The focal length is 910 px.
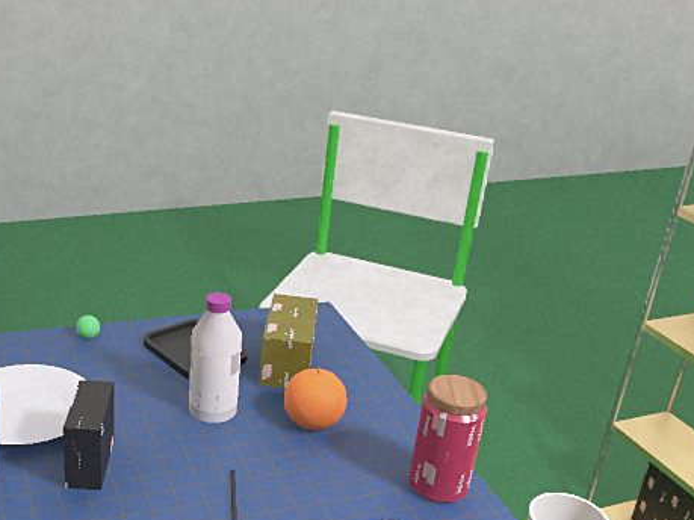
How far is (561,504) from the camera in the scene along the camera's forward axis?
89.9cm

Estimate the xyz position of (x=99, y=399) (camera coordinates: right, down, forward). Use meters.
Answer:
(-0.280, 0.158, 0.996)

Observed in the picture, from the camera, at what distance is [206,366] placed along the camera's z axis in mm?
1093

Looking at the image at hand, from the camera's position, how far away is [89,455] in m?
0.958

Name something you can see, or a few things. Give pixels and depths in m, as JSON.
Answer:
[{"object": "bottle", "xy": [215, 362], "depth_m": 1.089}]

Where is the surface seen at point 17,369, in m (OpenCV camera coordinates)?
(-0.434, 0.144, 1.154)

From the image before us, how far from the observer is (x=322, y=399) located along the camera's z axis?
3.611ft

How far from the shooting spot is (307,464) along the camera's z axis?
3.515ft

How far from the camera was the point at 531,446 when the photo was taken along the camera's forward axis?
2586 millimetres

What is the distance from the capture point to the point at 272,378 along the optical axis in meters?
1.212

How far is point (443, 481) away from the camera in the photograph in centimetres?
101.9
